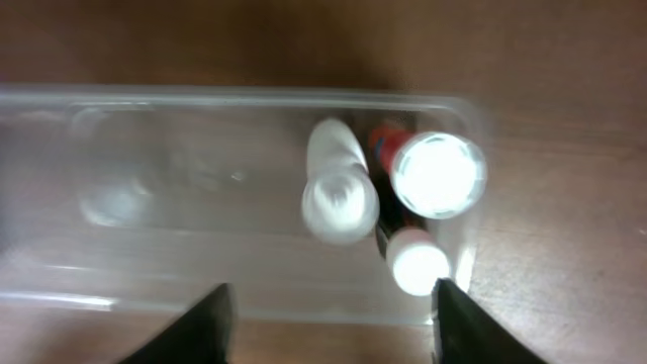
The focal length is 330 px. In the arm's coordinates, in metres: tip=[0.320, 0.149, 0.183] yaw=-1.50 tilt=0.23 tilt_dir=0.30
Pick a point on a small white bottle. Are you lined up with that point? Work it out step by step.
Small white bottle: at (336, 186)
Going straight down, the gripper lands at: (333, 176)
Error right in the picture ≈ 0.003 m
Error up in the picture ≈ 0.019 m (measured parallel to the ground, though from here the point appears below the landing spot)
Picture right, in the arm's axes = (cos(yaw), sin(yaw)) = (cos(-1.50), sin(-1.50)) = (0.071, -0.997)
Picture up, in the arm's axes = (-sin(yaw), cos(yaw)) = (0.997, 0.071)
Move = error right × picture right + error up × picture up = 0.003 × (0.071, -0.997) + 0.019 × (0.997, 0.071) = (0.019, -0.002) m
Target = tip + move = (0.320, 0.149) + (0.019, -0.002) = (0.339, 0.147) m
Distance to move = √(0.019² + (-0.002)²) = 0.019 m
Lined up (within 0.02 m)? 0.019 < 0.02, so yes
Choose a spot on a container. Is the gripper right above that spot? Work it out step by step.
Container: at (154, 176)
Going straight down, the gripper lands at: (333, 176)
Error right in the picture ≈ -0.159 m
Error up in the picture ≈ -0.003 m
Picture right, in the arm's axes = (cos(yaw), sin(yaw)) = (cos(-1.50), sin(-1.50)) = (0.071, -0.997)
Picture up, in the arm's axes = (-sin(yaw), cos(yaw)) = (0.997, 0.071)
Move = error right × picture right + error up × picture up = -0.159 × (0.071, -0.997) + (-0.003) × (0.997, 0.071) = (-0.014, 0.158) m
Target = tip + move = (0.320, 0.149) + (-0.014, 0.158) = (0.306, 0.307) m
Distance to move = √((-0.014)² + 0.158²) = 0.159 m
Lined up (within 0.02 m)? 0.159 ≥ 0.02, so no
